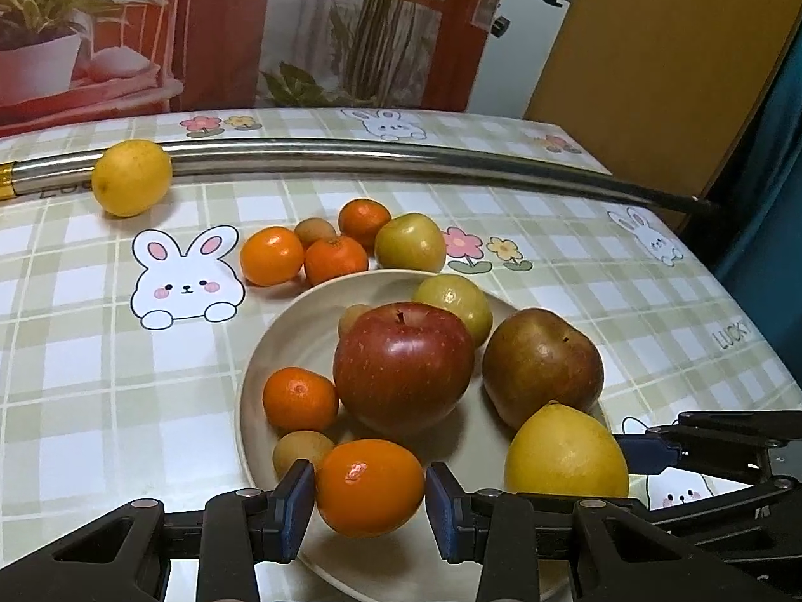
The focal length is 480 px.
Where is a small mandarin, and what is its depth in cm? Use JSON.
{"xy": [301, 398], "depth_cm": 19.8}
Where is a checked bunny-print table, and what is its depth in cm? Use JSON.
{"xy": [28, 374], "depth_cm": 21.1}
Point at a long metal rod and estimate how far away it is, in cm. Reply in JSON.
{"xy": [377, 155], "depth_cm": 38.0}
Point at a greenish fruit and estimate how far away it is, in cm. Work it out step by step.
Location: (410, 242)
Edges: (375, 238), (445, 244)
Size in the image = √((445 - 375)² + (244 - 238)²) = 70 px
Actual size ≈ 4.5 cm
Distance = focal length × actual size / size in the image = 480 × 4.5 / 70 = 30.9 cm
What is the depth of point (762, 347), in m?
0.39
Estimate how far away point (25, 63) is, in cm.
40.7
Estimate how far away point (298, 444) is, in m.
0.19
